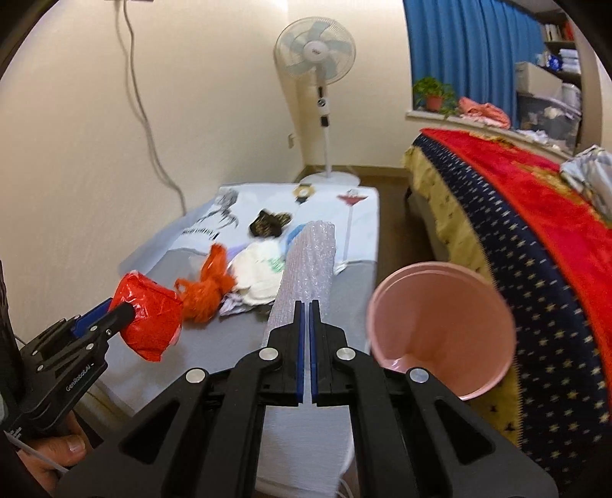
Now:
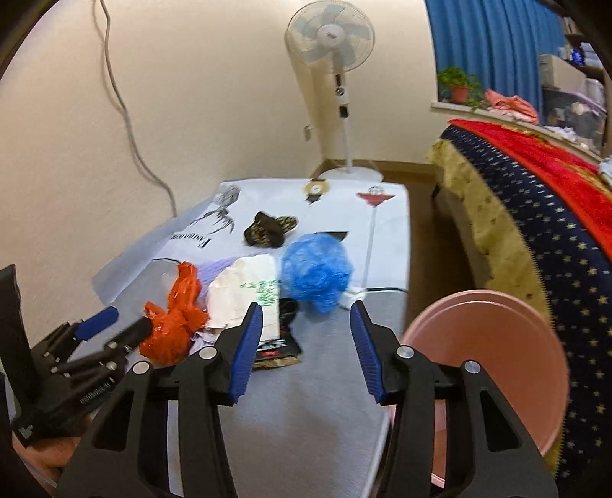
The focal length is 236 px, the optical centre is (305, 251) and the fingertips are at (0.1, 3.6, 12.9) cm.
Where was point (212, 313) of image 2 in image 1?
[238, 280]
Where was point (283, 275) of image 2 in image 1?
[287, 254]
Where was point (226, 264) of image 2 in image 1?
[242, 248]
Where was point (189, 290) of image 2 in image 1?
[222, 263]
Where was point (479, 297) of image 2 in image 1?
[432, 268]
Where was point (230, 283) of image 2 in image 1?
[248, 260]
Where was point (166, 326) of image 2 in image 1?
[206, 289]
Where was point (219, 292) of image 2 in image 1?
[241, 266]
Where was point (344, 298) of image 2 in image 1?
[333, 269]
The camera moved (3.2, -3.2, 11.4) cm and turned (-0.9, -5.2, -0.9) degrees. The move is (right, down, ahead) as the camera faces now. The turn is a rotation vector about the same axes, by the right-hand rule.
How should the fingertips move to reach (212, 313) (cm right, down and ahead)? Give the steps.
Same point in image 1: (238, 280)
Lens distortion: too large to triangulate
Estimated depth ≈ 23.7 cm
Right of the camera ≈ -10.2 cm
Down from the camera ≈ 6.8 cm
From the fingertips = (right, down, depth) − fingertips = (-10.2, 6.8, 23.7) − (0.1, 3.6, 12.9) = (-10.3, 3.2, 10.8) cm
Is that point where the fingertips would close? no
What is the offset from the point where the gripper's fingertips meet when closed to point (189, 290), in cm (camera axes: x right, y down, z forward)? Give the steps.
Same point in image 1: (222, 263)
Lens distortion: too large to triangulate
Estimated depth ≈ 22.7 cm
Right of the camera ≈ -12.3 cm
Down from the camera ≈ 4.2 cm
From the fingertips = (right, down, depth) − fingertips = (-12.3, 4.2, 22.7) − (0.1, 3.6, 12.9) = (-12.4, 0.6, 9.8) cm
Is that point where the fingertips would close? no
